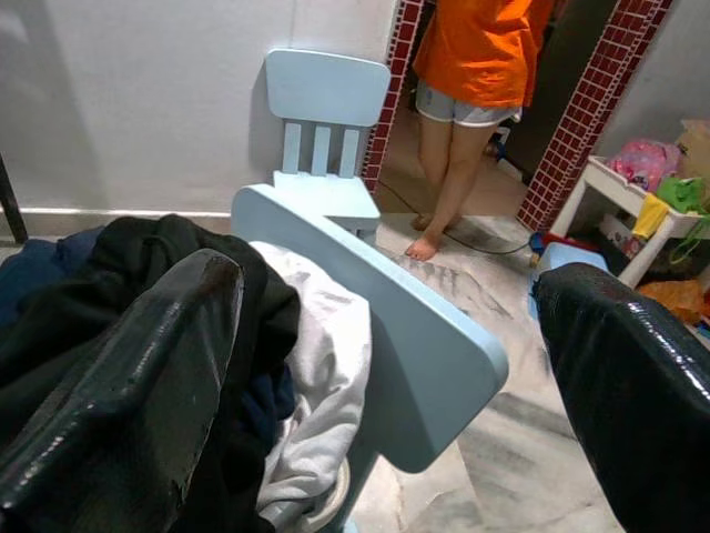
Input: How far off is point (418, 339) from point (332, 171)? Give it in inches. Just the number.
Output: 44.5
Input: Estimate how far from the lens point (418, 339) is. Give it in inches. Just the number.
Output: 16.5
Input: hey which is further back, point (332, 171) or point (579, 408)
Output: point (332, 171)
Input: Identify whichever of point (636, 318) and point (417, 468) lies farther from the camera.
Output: point (417, 468)
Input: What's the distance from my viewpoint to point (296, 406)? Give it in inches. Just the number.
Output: 14.3
